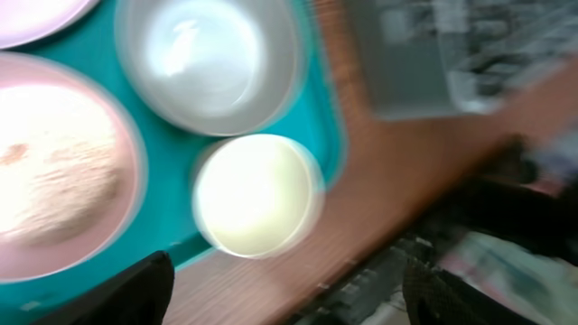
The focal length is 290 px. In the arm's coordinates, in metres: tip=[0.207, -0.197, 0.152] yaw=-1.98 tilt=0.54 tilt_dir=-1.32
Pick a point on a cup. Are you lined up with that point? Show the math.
Cup: at (257, 195)
Going straight down, the gripper lands at: (222, 199)
Error right in the picture ≈ 0.024 m
Error up in the picture ≈ 0.000 m
Picture right, in the arm's axes = (cos(yaw), sin(yaw)) = (cos(-1.98), sin(-1.98)) = (-0.398, -0.917)
Picture up, in the arm's axes = (-sin(yaw), cos(yaw)) = (0.917, -0.398)
Move = error right × picture right + error up × picture up = 0.024 × (-0.398, -0.917) + 0.000 × (0.917, -0.398) = (-0.010, -0.022) m
New position = tip + move = (0.207, -0.197) + (-0.010, -0.022) = (0.197, -0.219) m
Length of the move = √((-0.010)² + (-0.022)²) = 0.024 m
Lined up (within 0.02 m)? 0.024 ≥ 0.02, so no
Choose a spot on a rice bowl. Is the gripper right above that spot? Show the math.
Rice bowl: at (54, 181)
Going straight down, the gripper lands at: (222, 199)
Error right in the picture ≈ -0.095 m
Error up in the picture ≈ 0.008 m
Picture right, in the arm's axes = (cos(yaw), sin(yaw)) = (cos(-1.98), sin(-1.98)) = (-0.398, -0.917)
Picture up, in the arm's axes = (-sin(yaw), cos(yaw)) = (0.917, -0.398)
Move = error right × picture right + error up × picture up = -0.095 × (-0.398, -0.917) + 0.008 × (0.917, -0.398) = (0.045, 0.084) m
New position = tip + move = (0.207, -0.197) + (0.045, 0.084) = (0.252, -0.113) m
Length of the move = √(0.045² + 0.084²) = 0.095 m
Lined up (within 0.02 m)? 0.095 ≥ 0.02, so no
